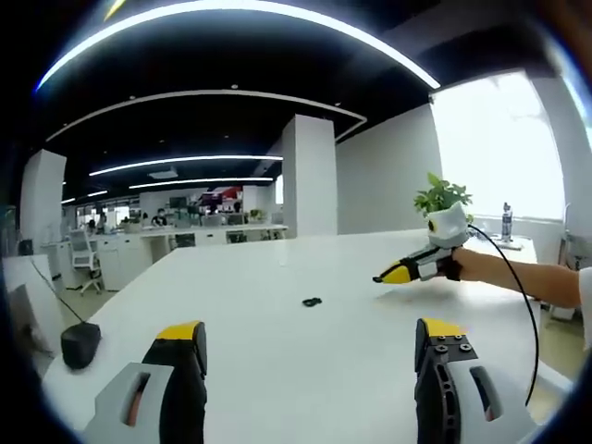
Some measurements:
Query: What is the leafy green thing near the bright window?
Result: It is a plant.
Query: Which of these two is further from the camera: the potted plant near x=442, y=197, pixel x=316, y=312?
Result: the potted plant near x=442, y=197
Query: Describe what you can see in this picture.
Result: A white table in a bright office holds a small dark object, with my two yellow-tipped gripper fingers in front and a person's arm at the right beside another yellow-tipped gripper device.
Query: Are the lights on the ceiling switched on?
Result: Yes, they are on.
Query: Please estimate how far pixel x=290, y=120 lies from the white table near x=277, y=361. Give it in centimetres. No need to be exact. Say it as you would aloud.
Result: three hundred thirty-three centimetres
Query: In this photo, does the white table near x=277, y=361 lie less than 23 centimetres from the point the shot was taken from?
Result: yep
